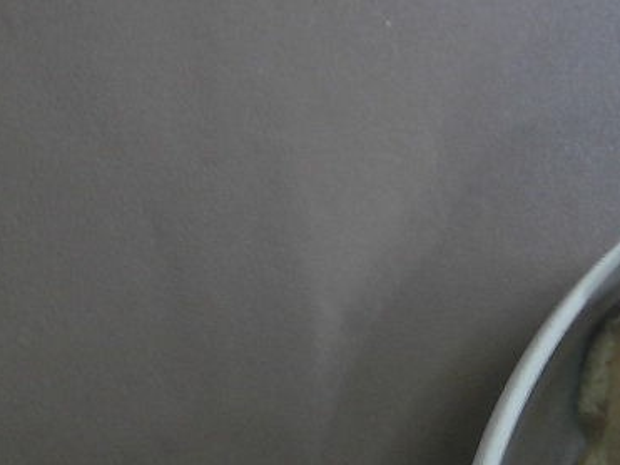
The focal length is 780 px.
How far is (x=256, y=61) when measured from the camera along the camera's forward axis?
6.62 inches

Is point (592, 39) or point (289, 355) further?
point (592, 39)

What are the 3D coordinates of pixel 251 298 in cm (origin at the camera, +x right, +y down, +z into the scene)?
(-1.2, 1.4, 16.6)

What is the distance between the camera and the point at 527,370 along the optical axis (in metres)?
0.16

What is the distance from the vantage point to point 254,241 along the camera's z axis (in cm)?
16.6

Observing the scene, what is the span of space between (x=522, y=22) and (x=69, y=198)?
11.1cm

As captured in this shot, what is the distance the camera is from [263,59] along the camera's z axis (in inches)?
6.63

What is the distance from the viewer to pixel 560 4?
0.19 meters

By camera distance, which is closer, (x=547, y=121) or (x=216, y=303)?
(x=216, y=303)

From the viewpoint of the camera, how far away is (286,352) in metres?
0.17

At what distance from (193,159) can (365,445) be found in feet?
0.24

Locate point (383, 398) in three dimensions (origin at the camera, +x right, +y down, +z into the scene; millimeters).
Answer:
(16, 37, 172)

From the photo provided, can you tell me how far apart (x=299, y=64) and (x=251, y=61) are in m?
0.01

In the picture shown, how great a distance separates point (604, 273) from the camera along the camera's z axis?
0.503 feet

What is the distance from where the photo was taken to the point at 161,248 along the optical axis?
0.16 m

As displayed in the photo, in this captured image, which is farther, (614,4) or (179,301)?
(614,4)

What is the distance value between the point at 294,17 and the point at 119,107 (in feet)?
0.14

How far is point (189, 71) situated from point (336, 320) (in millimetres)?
61

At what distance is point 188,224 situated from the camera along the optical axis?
163 millimetres

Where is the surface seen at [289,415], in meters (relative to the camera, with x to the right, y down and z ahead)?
(-0.004, 0.039, 0.167)
